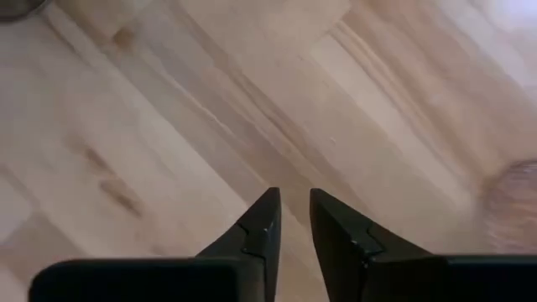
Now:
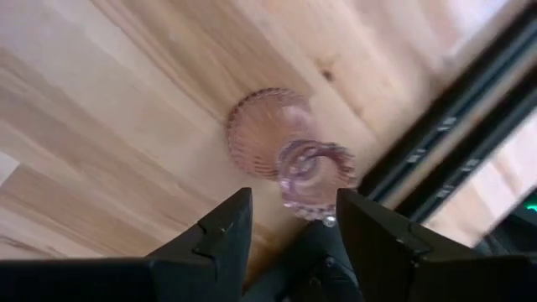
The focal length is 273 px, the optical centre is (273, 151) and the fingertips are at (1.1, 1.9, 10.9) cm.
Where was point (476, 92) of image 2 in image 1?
out of view
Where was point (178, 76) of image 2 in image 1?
[433, 142]
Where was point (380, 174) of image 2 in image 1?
out of view
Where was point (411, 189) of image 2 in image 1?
out of view
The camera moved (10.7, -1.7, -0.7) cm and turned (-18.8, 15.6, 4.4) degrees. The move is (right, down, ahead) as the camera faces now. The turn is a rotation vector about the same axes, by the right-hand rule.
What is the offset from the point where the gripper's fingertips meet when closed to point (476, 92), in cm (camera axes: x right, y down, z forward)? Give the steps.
In image 1: out of view, so can't triangulate
Depth by eye ≈ 24.1 cm
Right of the camera ≈ 18.2 cm
Down from the camera ≈ -5.2 cm
From the fingertips = (right, down, depth) − fingertips = (18.2, -5.2, 24.1) − (1.1, 1.9, 10.9) = (17.1, -7.1, 13.2) cm
Between the fingers? no
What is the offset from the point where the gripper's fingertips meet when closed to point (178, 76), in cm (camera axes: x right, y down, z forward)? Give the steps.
In image 1: (433, 142)
Lens distortion: small
Corrected for the turn = (433, 142) rotated by (18.8, -15.6, -4.4) degrees = (348, 45)
Parallax in x = 348 − 178 = 170 px
Pixels from centre = 348 − 273 = 75 px
Depth = (focal length × move right − pixels from centre × move ahead) / parallax = (273 × 10.7 − 75 × (-0.7)) / 170 = (2921.1 − (-52.5)) / 170 = 2973.6 / 170 = 17.5 cm
Right of the camera = (x − centre x) × depth / focal length = (178 − 273) × 17.5 / 273 = -6.1 cm
Down from the camera = (y − centre y) × depth / focal length = (76 − 151) × 17.5 / 273 = -4.8 cm
From the fingertips = (right, down, depth) − fingertips = (-6.1, -4.8, 17.5) − (1.1, 1.9, 10.9) = (-7.2, -6.7, 6.6) cm
Between the fingers? no
